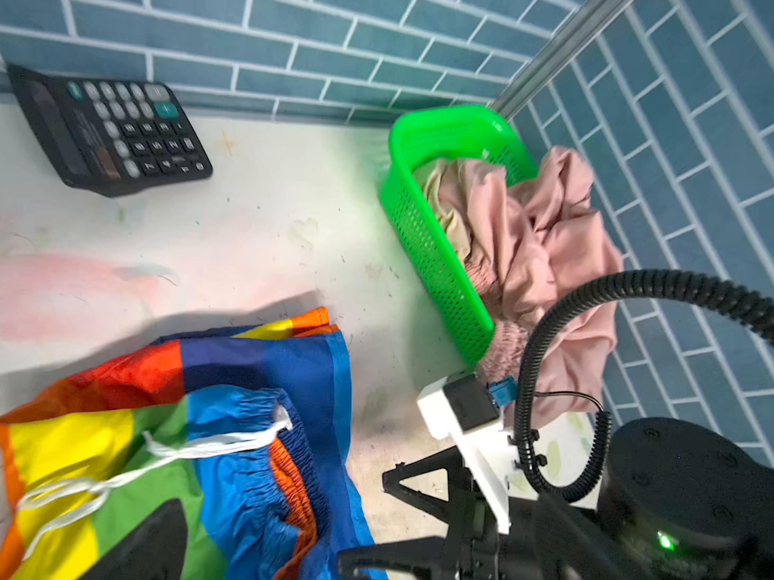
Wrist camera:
Sideways adjustment for the black calculator at [113, 129]? I need it in cm. -> 23.4 cm to the left
In this image, is the white drawstring at [240, 441] less than 42 cm from the tips of the fingers? -> Yep
How far does the hand need to go straight ahead to be even with the black calculator at [113, 129]? I need it in cm. -> 32.1 cm
Please report the up or down distance, in the wrist camera image, between the gripper's pointing line and the black calculator at [113, 129]. I need it in cm. -> 7.7 cm up
